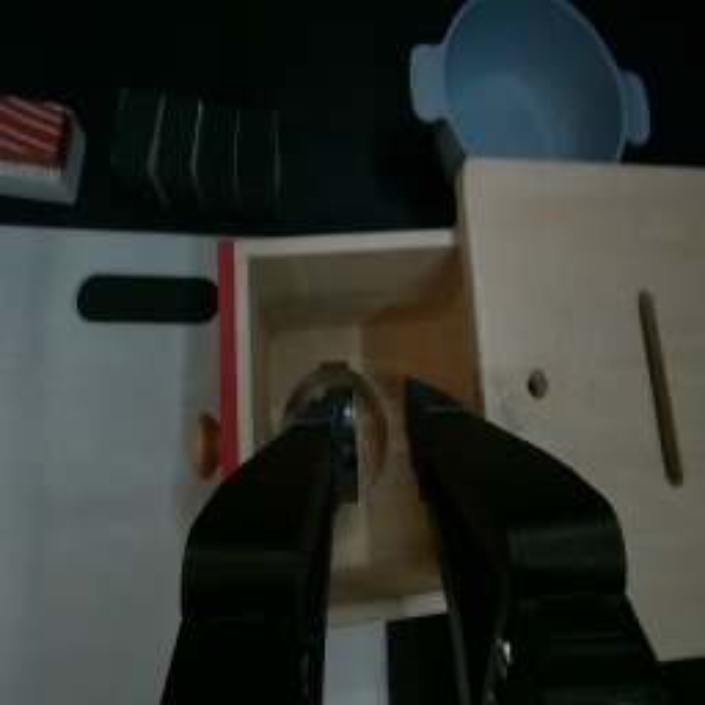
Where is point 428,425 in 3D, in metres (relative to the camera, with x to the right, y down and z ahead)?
(0.021, 0.014, 0.114)

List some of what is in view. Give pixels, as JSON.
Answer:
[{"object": "wooden box", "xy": [579, 304]}, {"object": "open drawer", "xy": [345, 298]}, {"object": "bowl", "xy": [532, 78]}, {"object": "metal cutter", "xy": [326, 403]}]

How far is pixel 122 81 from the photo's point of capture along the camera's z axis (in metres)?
0.260

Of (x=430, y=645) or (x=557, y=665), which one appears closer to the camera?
(x=557, y=665)

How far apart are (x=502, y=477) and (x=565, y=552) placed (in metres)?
0.016

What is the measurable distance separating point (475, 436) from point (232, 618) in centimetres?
5.9

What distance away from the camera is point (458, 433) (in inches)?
4.00

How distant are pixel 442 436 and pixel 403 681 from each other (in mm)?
163

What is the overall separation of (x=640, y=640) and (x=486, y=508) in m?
0.027

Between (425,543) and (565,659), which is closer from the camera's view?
(565,659)

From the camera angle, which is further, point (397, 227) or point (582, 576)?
point (397, 227)

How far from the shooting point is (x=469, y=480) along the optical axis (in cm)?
8.7

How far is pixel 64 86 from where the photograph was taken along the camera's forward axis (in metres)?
0.254

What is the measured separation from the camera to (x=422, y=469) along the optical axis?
0.125 m

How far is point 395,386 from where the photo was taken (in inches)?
9.05

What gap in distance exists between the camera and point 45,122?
0.224 metres

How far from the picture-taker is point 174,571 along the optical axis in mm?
216

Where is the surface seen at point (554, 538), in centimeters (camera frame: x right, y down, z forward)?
(3.4, 2.3, 7.1)
